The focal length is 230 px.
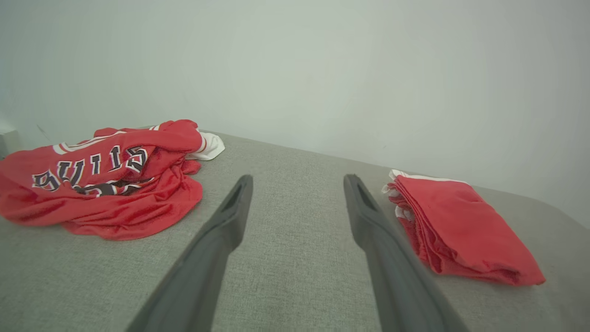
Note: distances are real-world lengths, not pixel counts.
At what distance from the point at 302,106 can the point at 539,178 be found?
0.789m

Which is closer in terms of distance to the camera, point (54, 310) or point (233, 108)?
point (54, 310)

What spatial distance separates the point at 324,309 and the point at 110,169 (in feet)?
0.920

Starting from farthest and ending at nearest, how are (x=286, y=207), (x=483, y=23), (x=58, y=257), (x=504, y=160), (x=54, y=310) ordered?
1. (x=504, y=160)
2. (x=483, y=23)
3. (x=286, y=207)
4. (x=58, y=257)
5. (x=54, y=310)

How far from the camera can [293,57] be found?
0.559 metres

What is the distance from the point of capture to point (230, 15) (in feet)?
1.714

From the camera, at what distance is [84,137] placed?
67.4 cm

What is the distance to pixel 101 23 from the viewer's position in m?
0.533

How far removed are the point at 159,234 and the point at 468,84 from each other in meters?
0.749

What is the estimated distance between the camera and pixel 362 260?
9.70 inches

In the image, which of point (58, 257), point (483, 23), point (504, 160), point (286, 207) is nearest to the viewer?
point (58, 257)

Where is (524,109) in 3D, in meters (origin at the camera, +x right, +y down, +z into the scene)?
(0.634, -0.186, 0.593)

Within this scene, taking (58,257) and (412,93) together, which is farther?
(412,93)

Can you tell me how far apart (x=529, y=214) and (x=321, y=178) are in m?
0.444

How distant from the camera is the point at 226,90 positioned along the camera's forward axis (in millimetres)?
598

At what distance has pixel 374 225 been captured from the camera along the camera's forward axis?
78 millimetres

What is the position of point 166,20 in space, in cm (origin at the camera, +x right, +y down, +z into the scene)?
(-31.7, -38.3, 52.9)

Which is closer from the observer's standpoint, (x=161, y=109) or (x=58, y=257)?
(x=58, y=257)

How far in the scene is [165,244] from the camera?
0.725 feet

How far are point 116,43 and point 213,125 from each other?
1.021 ft

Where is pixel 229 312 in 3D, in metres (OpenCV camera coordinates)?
(-0.055, 0.114, 0.184)

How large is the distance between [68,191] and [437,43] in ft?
2.443

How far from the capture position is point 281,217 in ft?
0.913
